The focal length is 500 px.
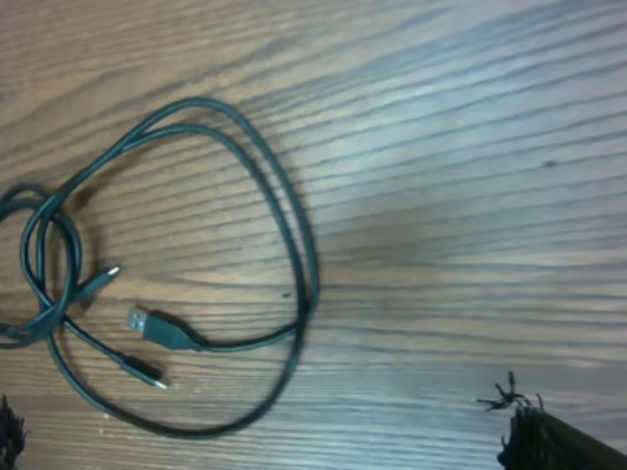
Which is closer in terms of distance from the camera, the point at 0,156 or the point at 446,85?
the point at 446,85

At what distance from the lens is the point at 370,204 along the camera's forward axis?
0.256m

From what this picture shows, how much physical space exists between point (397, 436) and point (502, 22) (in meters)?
0.208

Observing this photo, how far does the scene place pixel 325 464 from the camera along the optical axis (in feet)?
0.884

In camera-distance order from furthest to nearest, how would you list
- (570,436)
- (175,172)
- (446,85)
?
1. (175,172)
2. (446,85)
3. (570,436)

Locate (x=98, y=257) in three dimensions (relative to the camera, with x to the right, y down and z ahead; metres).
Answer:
(-0.127, 0.013, 0.286)

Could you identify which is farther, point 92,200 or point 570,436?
point 92,200

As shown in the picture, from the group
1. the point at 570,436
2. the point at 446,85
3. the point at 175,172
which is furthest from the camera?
the point at 175,172

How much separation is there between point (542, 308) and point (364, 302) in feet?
0.272

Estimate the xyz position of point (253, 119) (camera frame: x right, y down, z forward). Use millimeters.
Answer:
(-32, -61, 264)

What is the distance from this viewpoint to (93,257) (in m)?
0.287

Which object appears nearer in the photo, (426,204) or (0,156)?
(426,204)

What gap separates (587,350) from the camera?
9.58 inches

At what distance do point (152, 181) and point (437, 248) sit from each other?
0.157 meters

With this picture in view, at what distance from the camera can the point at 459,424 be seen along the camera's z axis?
0.256 m

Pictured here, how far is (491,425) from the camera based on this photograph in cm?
25.3

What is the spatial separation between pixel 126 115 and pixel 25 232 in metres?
0.086

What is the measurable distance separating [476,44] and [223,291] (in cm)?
17.6

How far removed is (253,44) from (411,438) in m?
0.220

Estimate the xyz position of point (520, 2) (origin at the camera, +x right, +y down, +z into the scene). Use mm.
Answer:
(93, -106, 239)

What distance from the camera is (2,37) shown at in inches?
11.35

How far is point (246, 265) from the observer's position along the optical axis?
0.270 m

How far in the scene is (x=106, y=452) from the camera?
294 mm
